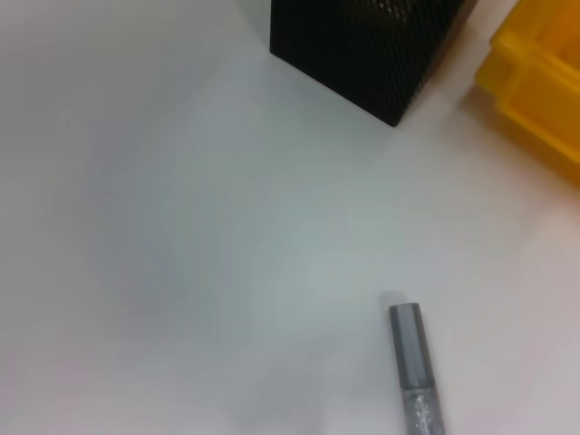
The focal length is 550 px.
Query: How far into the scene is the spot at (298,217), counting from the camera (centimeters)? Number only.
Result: 24.1
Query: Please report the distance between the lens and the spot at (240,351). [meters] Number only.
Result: 0.223
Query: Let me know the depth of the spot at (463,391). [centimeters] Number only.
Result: 22.3
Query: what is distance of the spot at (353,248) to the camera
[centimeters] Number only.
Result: 23.8
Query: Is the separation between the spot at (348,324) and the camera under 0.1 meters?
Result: No
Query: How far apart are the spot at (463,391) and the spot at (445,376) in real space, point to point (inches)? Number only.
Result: 0.3
